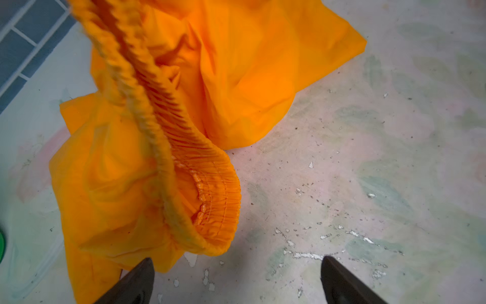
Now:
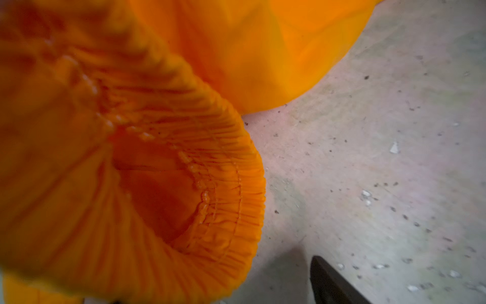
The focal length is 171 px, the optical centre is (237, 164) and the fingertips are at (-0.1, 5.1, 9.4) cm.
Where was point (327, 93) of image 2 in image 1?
[277, 136]
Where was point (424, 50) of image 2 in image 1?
[322, 115]
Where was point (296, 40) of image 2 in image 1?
[256, 114]
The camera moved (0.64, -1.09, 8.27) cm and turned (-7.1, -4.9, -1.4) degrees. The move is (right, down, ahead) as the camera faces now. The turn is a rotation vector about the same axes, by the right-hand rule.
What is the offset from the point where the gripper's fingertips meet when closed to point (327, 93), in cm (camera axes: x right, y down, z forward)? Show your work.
In image 1: (277, 136)
Lens distortion: small
Without the rotation = (277, 136) rotated by (7.1, 4.9, 1.4) degrees = (295, 114)
Disparity in x = 295 − 327 = -32 px
Pixels from centre = 295 − 237 = 58 px
Depth = (focal length × move right − pixels from centre × move ahead) / disparity = (171 × 0.64 − 58 × 8.27) / (-32) = (109.44 − 479.66) / (-32) = -370.22 / (-32) = 11.6 cm
Right of the camera ≈ 6.2 cm
Down from the camera ≈ -4.5 cm
From the fingertips = (right, down, depth) − fingertips = (6.2, -4.5, 11.6) − (-0.1, 5.1, 9.4) = (6.3, -9.6, 2.2) cm
Would closing now pinch that exact spot? no
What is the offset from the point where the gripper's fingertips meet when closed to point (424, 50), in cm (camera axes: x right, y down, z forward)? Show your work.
In image 1: (322, 115)
Lens distortion: small
Without the rotation = (322, 115) rotated by (7.1, 4.9, 1.4) degrees = (347, 90)
Disparity in x = 347 − 424 = -77 px
Pixels from centre = 347 − 237 = 110 px
Depth = (focal length × move right − pixels from centre × move ahead) / disparity = (171 × 0.64 − 110 × 8.27) / (-77) = (109.44 − 909.7) / (-77) = -800.26 / (-77) = 10.4 cm
Right of the camera ≈ 11.4 cm
Down from the camera ≈ -6.5 cm
From the fingertips = (right, down, depth) − fingertips = (11.4, -6.5, 10.4) − (-0.1, 5.1, 9.4) = (11.5, -11.6, 1.0) cm
Would closing now pinch that exact spot? no
